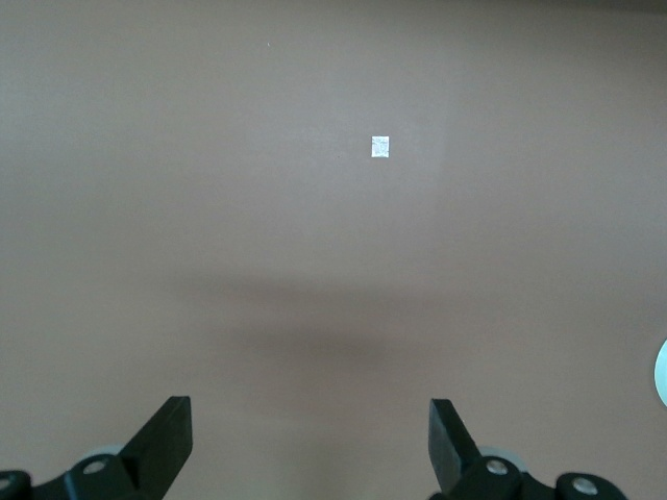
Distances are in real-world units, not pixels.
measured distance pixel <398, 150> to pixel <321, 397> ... 0.39 meters
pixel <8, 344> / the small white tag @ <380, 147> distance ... 0.63 meters
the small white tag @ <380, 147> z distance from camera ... 0.57 meters
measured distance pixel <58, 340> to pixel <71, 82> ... 0.38 meters
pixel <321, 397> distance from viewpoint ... 0.62 meters
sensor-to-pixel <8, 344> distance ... 0.61 meters
